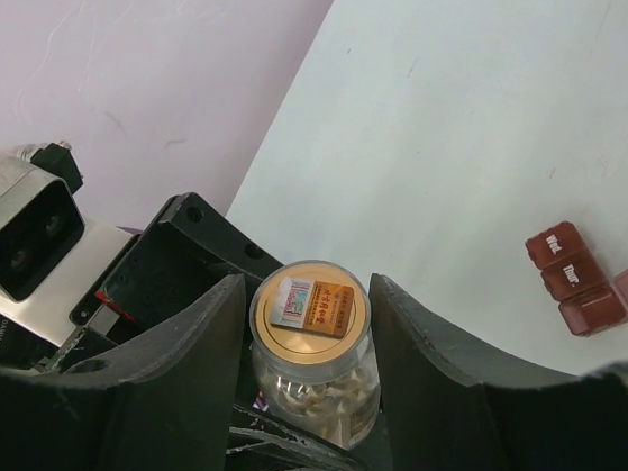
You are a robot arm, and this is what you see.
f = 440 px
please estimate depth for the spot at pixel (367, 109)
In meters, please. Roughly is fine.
Its depth is about 0.59 meters.
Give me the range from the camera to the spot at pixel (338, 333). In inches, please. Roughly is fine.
The spot at pixel (338, 333) sits about 5 inches away.
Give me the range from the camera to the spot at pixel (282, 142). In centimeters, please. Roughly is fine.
Its depth is about 71 centimeters.
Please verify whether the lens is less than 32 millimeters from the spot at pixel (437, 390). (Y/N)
N
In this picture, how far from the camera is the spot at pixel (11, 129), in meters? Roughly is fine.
Approximately 0.60 meters.
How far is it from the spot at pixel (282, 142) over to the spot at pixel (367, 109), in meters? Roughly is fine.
They're about 0.17 meters apart.
